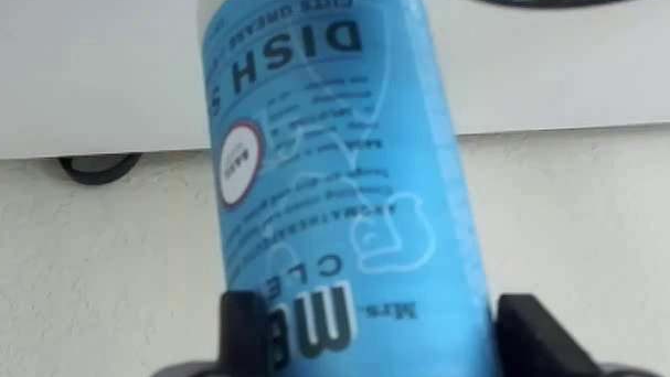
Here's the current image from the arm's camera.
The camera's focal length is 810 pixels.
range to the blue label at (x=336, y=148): 16.6 cm
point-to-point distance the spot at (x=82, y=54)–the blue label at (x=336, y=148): 20.0 cm
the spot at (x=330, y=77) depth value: 17.4 cm
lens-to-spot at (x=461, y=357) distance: 14.9 cm
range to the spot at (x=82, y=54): 33.0 cm
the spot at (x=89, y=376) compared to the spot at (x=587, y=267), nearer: the spot at (x=89, y=376)
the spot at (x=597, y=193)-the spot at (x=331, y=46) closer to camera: the spot at (x=331, y=46)
